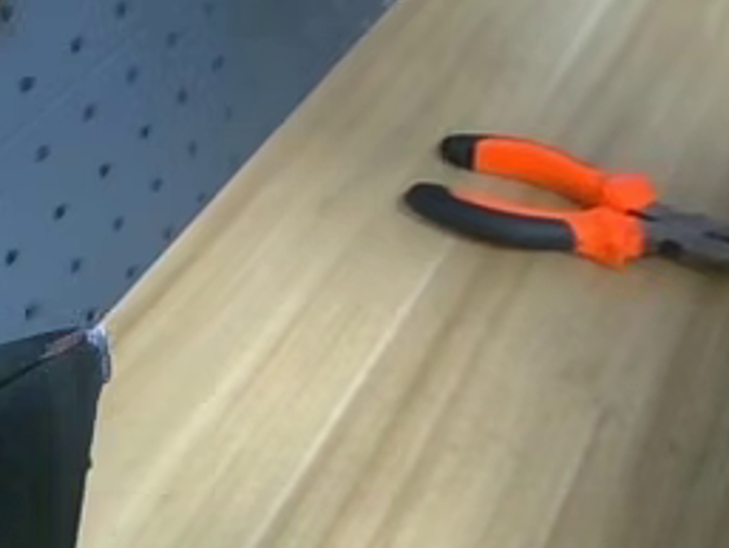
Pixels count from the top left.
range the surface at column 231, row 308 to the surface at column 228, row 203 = 6.0cm
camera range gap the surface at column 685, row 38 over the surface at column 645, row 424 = 16.7cm
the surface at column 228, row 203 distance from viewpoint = 45.4cm
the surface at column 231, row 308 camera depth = 41.0cm
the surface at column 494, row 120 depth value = 48.9cm
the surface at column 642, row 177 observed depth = 43.9cm
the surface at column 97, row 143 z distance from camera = 37.4cm
